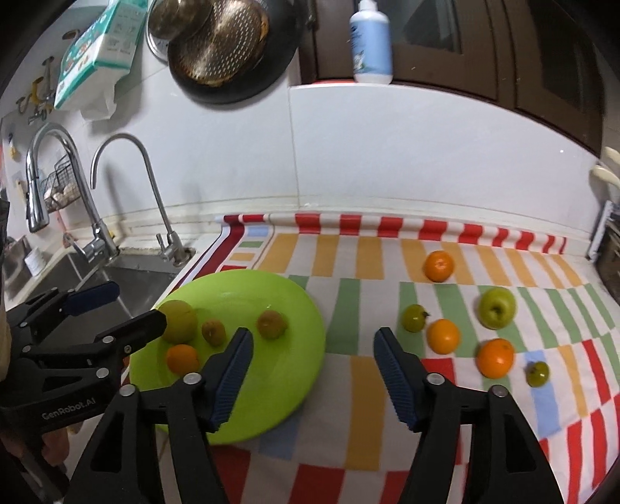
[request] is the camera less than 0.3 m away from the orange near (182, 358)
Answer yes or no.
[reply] Yes
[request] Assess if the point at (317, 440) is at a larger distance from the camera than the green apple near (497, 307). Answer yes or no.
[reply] No
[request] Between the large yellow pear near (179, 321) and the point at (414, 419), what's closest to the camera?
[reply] That's the point at (414, 419).
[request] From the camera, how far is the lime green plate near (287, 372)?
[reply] Depth: 19.5 cm.
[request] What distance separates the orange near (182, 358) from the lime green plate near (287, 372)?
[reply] Close to 10.1 cm.
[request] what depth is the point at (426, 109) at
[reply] The depth is 26.4 cm.
